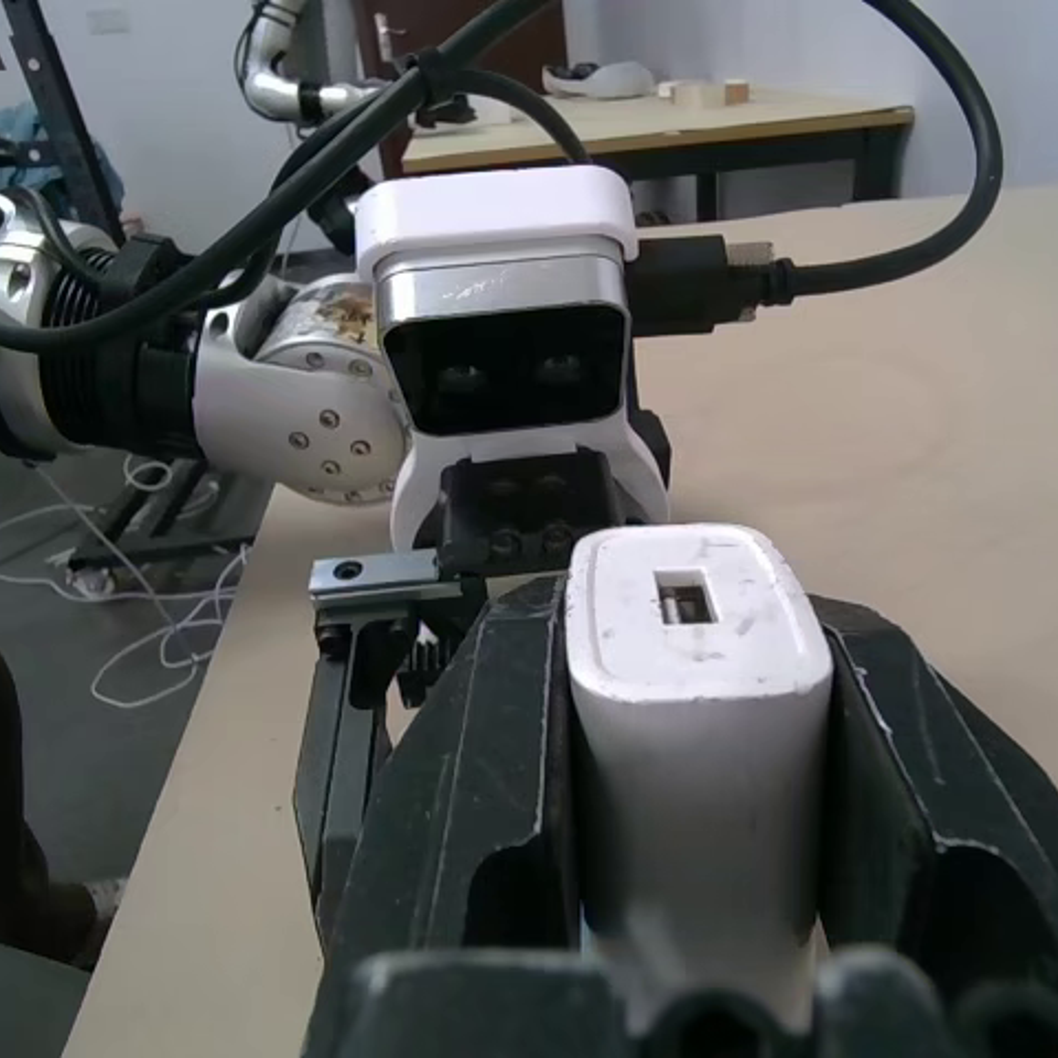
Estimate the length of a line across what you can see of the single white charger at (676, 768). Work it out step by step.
Actual span ≈ 1.9 cm
Opposite edges: (585, 763), (821, 777)
Apparent span = sqrt((821 - 585)^2 + (777 - 763)^2) = 236 px
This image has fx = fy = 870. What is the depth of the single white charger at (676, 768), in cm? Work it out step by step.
Depth = focal length * actual span / apparent span = 870 * 1.9 / 236 = 7.0 cm
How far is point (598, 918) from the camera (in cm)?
7.6
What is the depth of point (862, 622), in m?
0.08
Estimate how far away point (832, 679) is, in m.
0.07
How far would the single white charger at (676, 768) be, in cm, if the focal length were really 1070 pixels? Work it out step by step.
Depth = focal length * actual span / apparent span = 1070 * 1.9 / 236 = 8.6 cm
